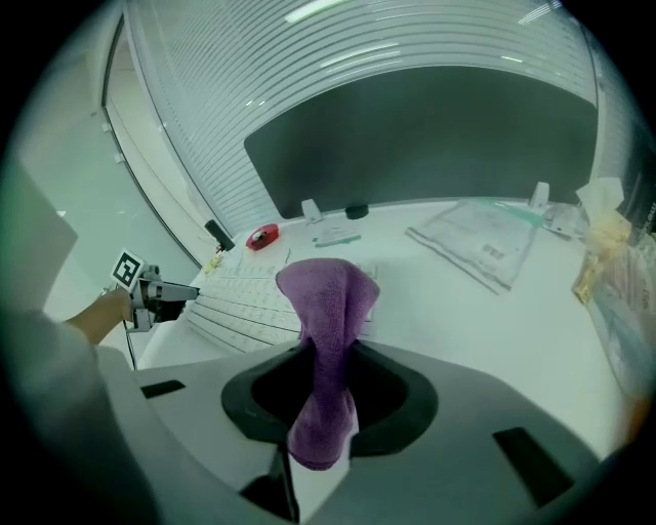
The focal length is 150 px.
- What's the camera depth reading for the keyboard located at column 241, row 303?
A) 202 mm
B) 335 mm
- A
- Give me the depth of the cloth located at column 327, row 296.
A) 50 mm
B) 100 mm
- B
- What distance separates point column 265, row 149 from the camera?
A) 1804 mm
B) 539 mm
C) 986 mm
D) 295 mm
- D
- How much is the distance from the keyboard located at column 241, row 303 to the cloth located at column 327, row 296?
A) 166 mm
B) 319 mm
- A
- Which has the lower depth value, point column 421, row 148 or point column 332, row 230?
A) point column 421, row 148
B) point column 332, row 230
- A
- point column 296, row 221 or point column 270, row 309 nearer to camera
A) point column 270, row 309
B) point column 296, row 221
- A
